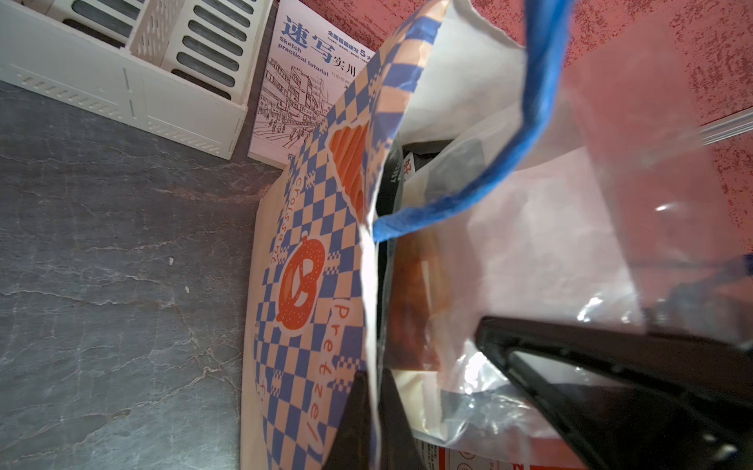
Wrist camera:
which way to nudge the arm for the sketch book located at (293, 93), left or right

Left

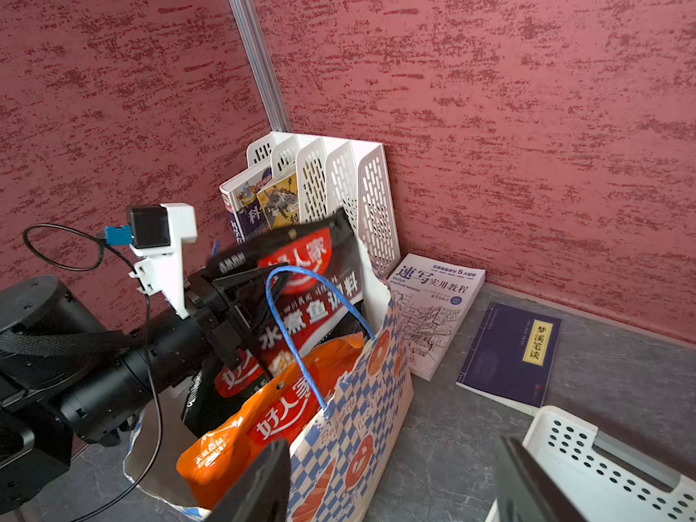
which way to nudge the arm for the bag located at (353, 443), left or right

Left

